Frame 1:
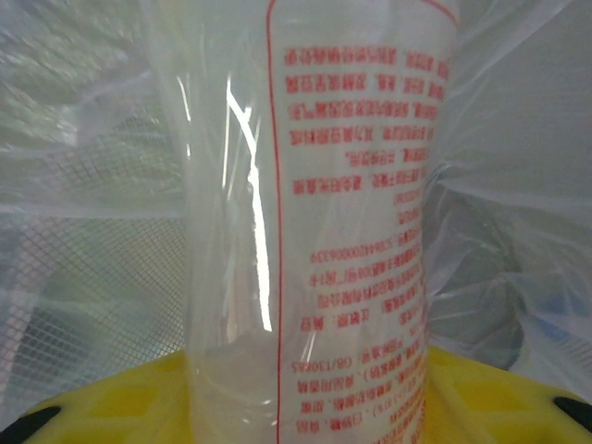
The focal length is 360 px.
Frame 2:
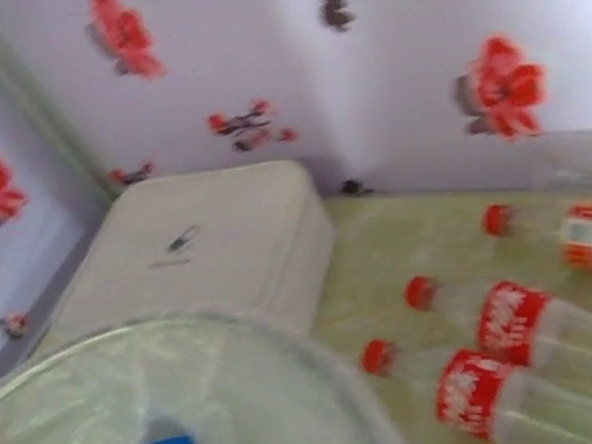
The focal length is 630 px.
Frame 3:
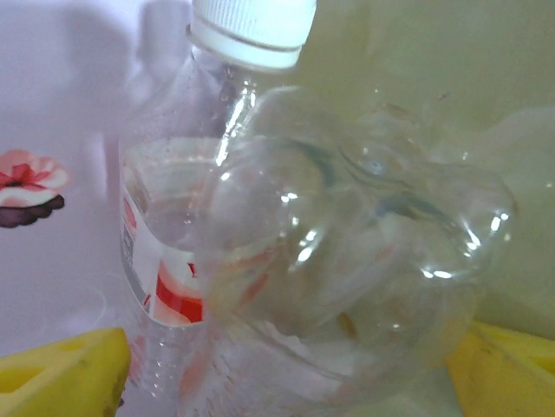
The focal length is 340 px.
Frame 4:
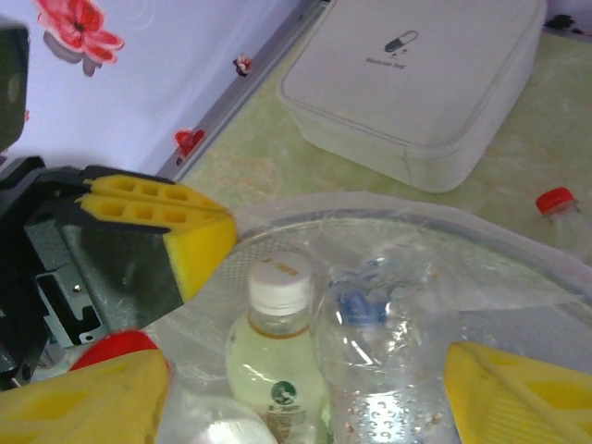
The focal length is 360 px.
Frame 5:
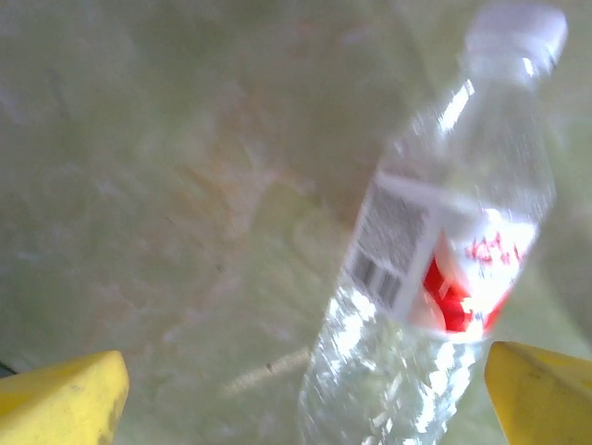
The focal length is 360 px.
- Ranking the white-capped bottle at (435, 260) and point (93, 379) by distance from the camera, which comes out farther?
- From the camera's viewpoint, the farther of the white-capped bottle at (435, 260) and point (93, 379) is the white-capped bottle at (435, 260).
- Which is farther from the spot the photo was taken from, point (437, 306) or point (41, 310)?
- Of the two, point (437, 306) and point (41, 310), the farther is point (41, 310).
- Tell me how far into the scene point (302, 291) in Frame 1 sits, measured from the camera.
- The z-distance from the camera to point (302, 291) in Frame 1 is 62 mm.
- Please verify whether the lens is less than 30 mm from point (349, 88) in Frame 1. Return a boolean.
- False
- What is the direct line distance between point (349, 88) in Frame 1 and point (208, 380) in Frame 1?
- The vector from point (349, 88) in Frame 1 to point (208, 380) in Frame 1 has a length of 58 mm.
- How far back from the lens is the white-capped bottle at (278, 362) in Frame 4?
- The estimated depth of the white-capped bottle at (278, 362) in Frame 4 from the camera is 169 mm.
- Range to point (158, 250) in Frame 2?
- The camera sees point (158, 250) in Frame 2 at a depth of 669 mm.
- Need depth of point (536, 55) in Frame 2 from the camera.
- The camera sees point (536, 55) in Frame 2 at a depth of 551 mm.
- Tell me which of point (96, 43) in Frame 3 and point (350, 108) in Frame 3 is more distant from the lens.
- Of point (96, 43) in Frame 3 and point (350, 108) in Frame 3, the one farther from the camera is point (96, 43) in Frame 3.
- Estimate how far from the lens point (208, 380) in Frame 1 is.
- Along the camera's viewing axis, point (208, 380) in Frame 1 is 67 mm out.
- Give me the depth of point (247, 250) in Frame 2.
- The range from the camera to point (247, 250) in Frame 2 is 611 mm.
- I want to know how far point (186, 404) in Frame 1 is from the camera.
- The distance between the lens and point (186, 404) in Frame 1 is 68 mm.
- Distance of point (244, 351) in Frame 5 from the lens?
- In camera coordinates, point (244, 351) in Frame 5 has a depth of 229 mm.
